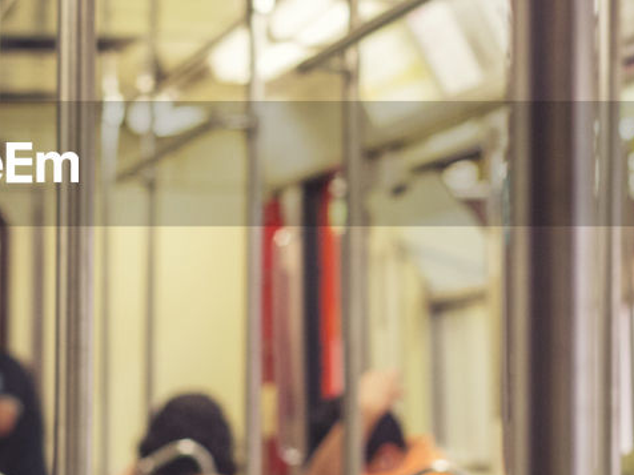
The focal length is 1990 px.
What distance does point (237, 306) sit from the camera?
433 inches

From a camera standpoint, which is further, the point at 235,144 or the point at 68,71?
the point at 235,144

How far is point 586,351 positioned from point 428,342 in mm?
7720

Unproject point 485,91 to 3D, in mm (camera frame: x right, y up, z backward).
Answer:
(605, 529, -7240)

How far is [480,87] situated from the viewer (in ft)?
23.8

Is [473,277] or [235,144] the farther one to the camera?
[235,144]

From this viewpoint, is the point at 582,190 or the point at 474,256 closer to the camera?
the point at 582,190

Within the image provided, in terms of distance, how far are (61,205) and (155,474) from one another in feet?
15.6

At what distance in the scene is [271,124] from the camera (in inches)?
374

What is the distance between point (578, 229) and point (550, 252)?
2cm

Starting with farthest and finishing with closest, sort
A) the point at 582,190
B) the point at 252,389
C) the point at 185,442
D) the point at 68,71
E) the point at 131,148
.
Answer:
the point at 131,148, the point at 185,442, the point at 252,389, the point at 68,71, the point at 582,190

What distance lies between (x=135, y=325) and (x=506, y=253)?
10.1m

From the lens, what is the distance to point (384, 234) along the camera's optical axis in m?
8.93

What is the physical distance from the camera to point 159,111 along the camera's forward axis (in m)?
8.71

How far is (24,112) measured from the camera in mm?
2976

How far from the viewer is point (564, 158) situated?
3.54 ft

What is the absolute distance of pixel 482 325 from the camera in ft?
26.9

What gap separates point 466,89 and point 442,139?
634mm

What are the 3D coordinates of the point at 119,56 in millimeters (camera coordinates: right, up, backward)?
(-848, 779, -8505)

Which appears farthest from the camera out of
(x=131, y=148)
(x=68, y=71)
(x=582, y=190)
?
(x=131, y=148)

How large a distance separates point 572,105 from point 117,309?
32.8 ft

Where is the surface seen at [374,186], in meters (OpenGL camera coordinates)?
(0.25, 0.22, -8.76)

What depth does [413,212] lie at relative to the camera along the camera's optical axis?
8.57 meters
